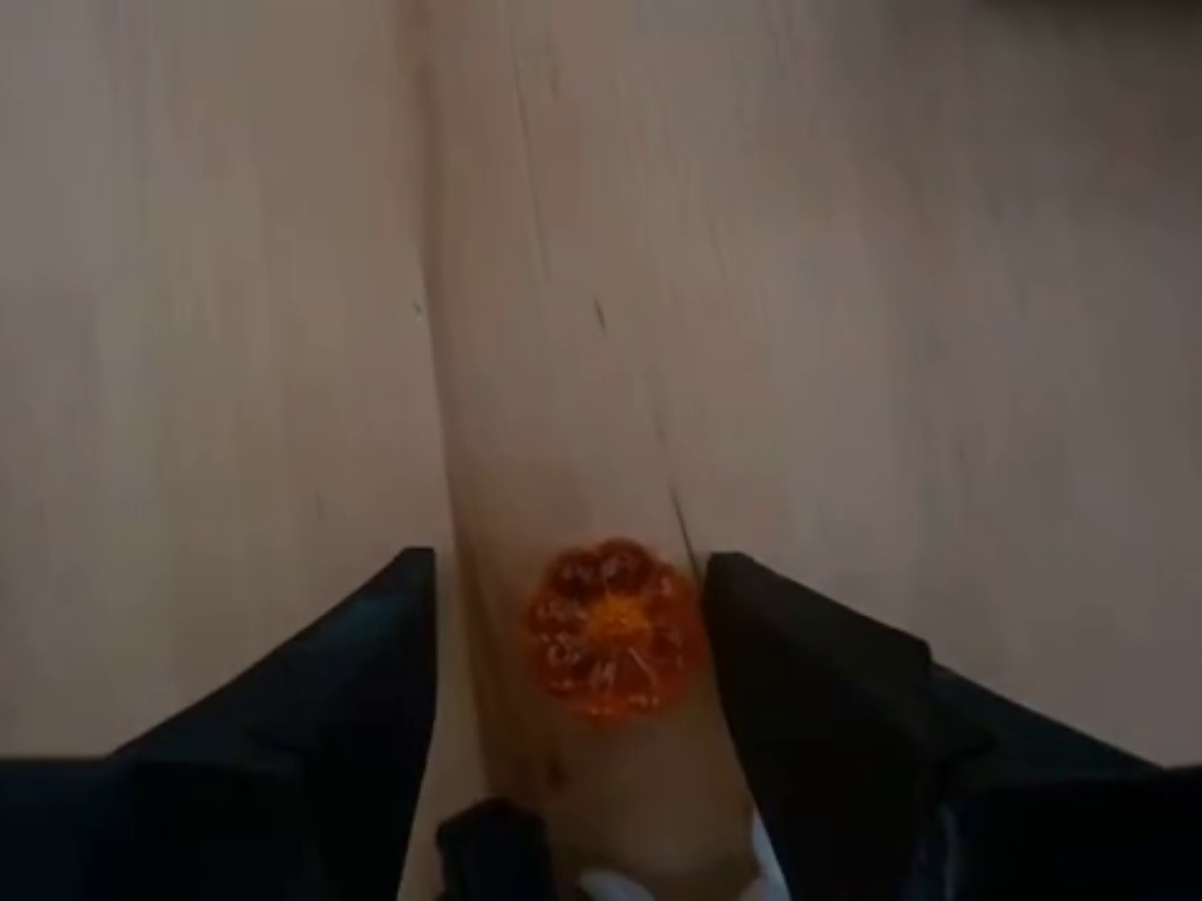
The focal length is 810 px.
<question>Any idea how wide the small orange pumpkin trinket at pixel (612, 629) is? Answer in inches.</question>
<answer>approximately 0.9 in</answer>
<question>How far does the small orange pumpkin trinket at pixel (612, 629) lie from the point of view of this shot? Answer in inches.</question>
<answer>approximately 4.0 in</answer>
